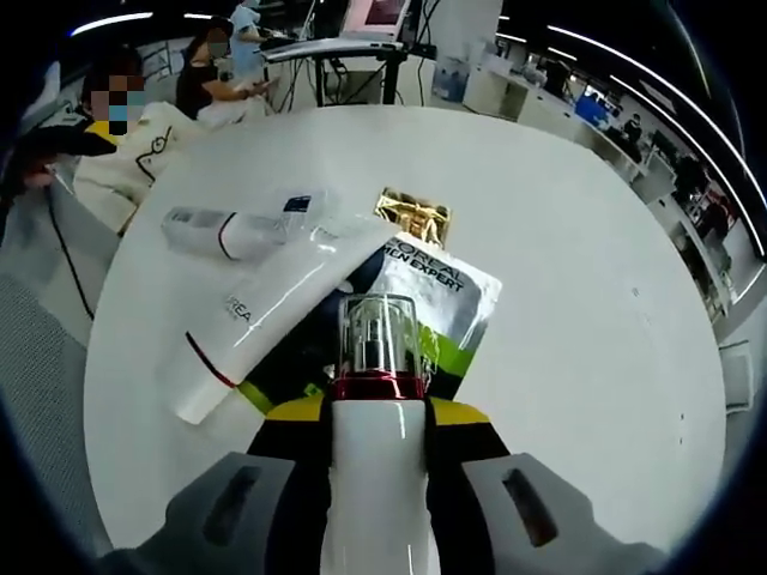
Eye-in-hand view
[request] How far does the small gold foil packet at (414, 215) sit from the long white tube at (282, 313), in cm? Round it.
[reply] 14 cm
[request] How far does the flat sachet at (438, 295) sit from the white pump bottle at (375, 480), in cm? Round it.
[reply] 12 cm
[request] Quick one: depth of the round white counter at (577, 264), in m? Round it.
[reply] Around 0.21 m.
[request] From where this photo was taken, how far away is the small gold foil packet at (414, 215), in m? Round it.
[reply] 0.21 m from the camera.
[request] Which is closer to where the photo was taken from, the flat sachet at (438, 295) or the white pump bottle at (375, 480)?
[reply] The white pump bottle is closer.
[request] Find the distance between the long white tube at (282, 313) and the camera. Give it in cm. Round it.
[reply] Maybe 13 cm.
